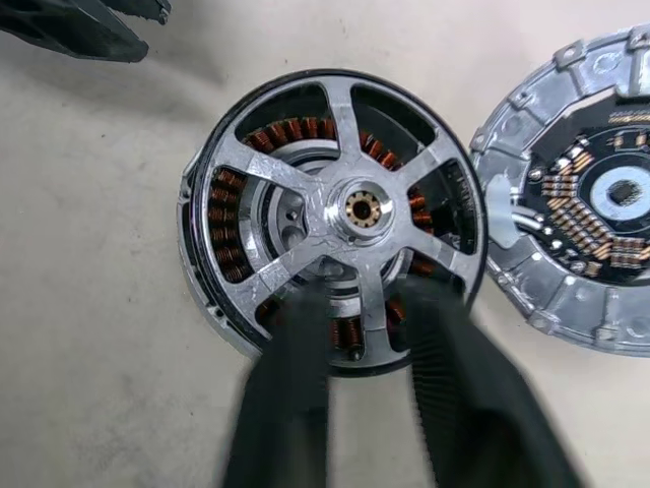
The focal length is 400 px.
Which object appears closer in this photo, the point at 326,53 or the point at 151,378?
the point at 151,378

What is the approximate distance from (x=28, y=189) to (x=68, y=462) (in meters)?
0.079

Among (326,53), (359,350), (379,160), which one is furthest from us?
(326,53)

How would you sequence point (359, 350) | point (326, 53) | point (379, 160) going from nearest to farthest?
1. point (359, 350)
2. point (379, 160)
3. point (326, 53)

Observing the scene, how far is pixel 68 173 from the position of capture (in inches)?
4.94

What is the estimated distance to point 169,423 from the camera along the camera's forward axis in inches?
4.67

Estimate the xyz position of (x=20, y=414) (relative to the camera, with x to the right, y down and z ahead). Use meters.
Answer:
(-0.081, 0.046, 0.108)

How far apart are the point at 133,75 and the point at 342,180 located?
0.086m

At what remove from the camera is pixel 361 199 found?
11.0 cm

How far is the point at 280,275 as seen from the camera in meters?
0.106

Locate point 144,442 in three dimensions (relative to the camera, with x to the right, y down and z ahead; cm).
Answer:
(-5.1, 5.8, 11.5)

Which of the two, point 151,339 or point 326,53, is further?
point 326,53

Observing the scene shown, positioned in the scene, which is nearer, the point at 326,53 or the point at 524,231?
the point at 524,231

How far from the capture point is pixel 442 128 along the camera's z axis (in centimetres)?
12.4

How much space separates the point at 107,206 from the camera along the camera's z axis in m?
0.127

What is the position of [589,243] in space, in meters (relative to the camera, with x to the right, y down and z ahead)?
(0.082, 0.000, 0.122)

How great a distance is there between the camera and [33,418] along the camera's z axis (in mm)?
108

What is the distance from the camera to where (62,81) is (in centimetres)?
13.2

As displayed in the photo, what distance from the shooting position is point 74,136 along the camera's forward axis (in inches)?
5.07

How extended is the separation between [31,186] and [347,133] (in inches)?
3.84

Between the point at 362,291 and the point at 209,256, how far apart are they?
0.136 ft

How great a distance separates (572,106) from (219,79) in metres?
0.121

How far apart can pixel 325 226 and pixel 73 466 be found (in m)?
0.095
